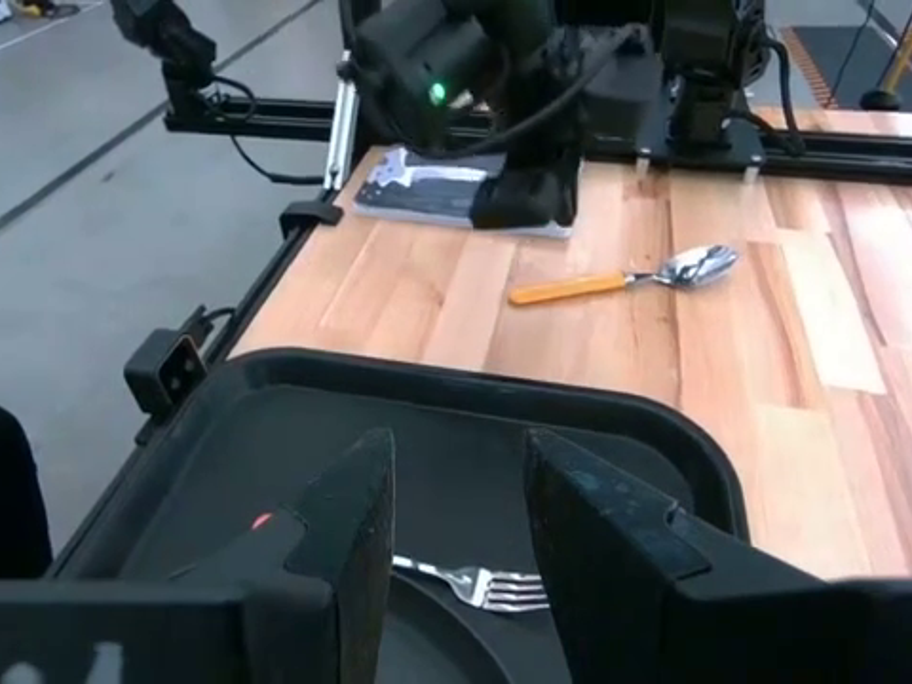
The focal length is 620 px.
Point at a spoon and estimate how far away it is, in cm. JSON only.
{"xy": [698, 266], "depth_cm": 50.9}
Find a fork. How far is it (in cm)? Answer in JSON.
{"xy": [498, 591], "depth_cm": 32.8}
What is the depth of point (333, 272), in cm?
55.0
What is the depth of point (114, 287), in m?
1.929
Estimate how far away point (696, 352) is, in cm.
45.8
